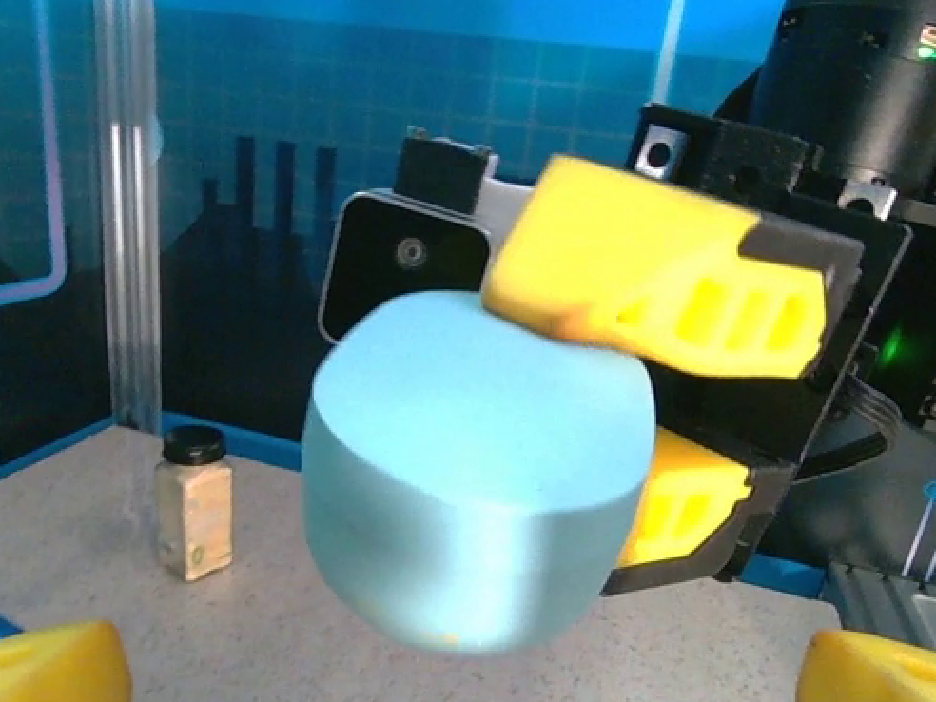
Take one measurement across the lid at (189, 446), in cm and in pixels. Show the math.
Physical size ≈ 4.0 cm
Endpoints: (164, 446), (225, 446)
Apparent size = 225 - 164 = 61 px
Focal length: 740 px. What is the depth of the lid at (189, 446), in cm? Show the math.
Depth = focal length * physical size / apparent size = 740 * 4.0 / 61 = 48.5 cm
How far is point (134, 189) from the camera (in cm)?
74.2
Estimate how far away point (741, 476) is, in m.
0.14
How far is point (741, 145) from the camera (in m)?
0.15
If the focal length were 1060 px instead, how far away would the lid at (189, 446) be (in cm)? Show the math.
Depth = focal length * physical size / apparent size = 1060 * 4.0 / 61 = 69.5 cm
